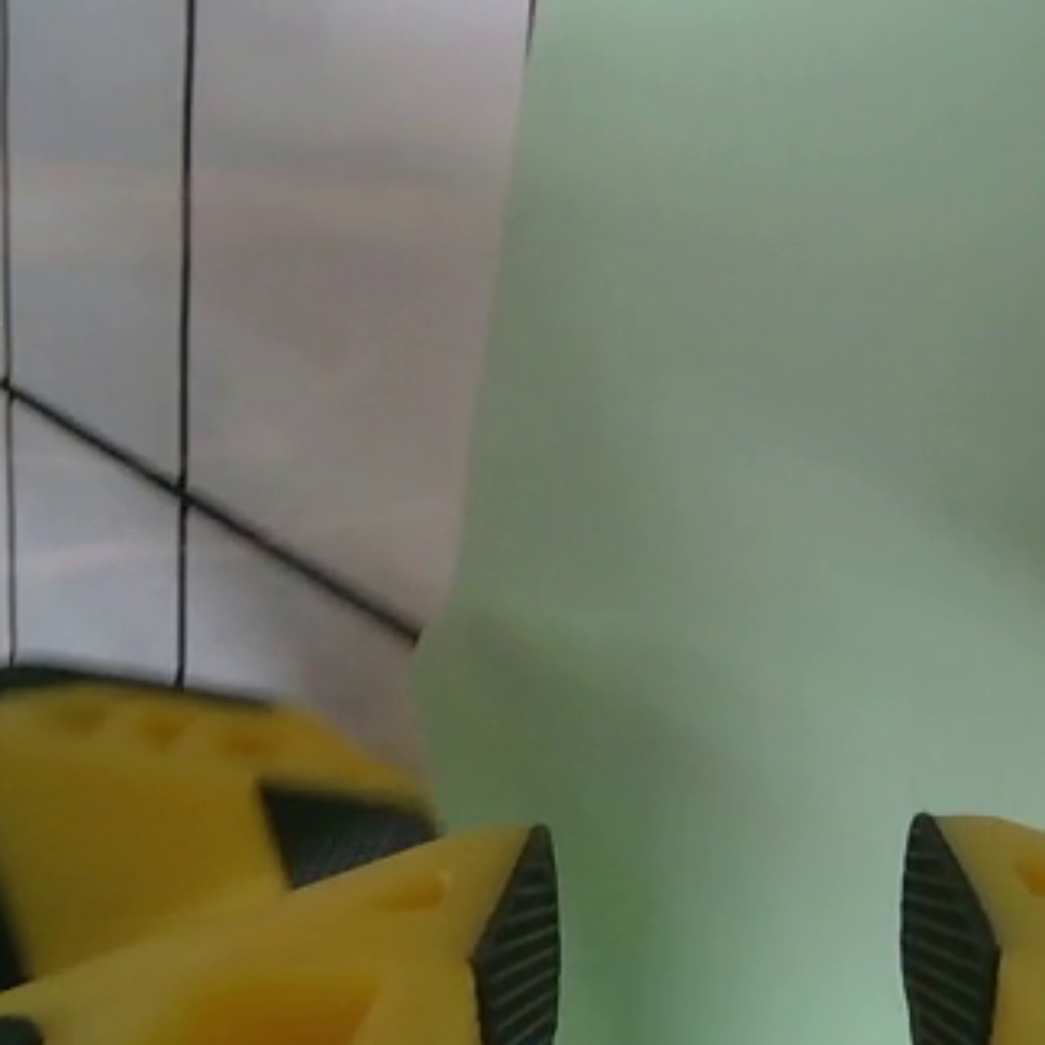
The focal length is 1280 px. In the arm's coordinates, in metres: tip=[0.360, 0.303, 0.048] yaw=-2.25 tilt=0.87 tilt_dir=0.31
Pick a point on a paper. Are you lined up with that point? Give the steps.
Paper: pixel (933, 182)
Where the gripper would land if lowered straight down: (1002, 773)
Gap right in the image ≈ -0.005 m
Gap up in the image ≈ 0.055 m
Image right, in the arm's axes = (cos(yaw), sin(yaw)) = (cos(-2.25), sin(-2.25)) = (-0.628, -0.778)
Image up, in the arm's axes = (-sin(yaw), cos(yaw)) = (0.778, -0.628)
Move = gap right × image right + gap up × image up = -0.005 × (-0.628, -0.778) + 0.055 × (0.778, -0.628) = (0.046, -0.031) m
Target = tip + move = (0.360, 0.303) + (0.046, -0.031) = (0.406, 0.272) m
Length of the move = √(0.046² + (-0.031)²) = 0.055 m
Lined up (within 0.02 m)? 0.055 ≥ 0.02, so no
